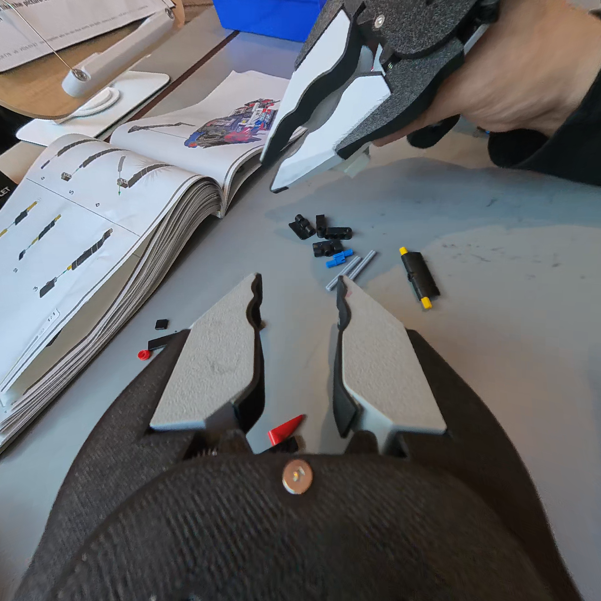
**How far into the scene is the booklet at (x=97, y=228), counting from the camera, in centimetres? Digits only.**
21.1

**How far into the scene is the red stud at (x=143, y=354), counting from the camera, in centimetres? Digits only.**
18.8

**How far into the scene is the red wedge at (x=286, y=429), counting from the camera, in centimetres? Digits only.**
15.0

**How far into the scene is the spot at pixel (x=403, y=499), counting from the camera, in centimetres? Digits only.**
4.7

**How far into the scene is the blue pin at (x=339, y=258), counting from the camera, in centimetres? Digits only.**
20.5

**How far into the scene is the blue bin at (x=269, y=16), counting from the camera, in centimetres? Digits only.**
44.2

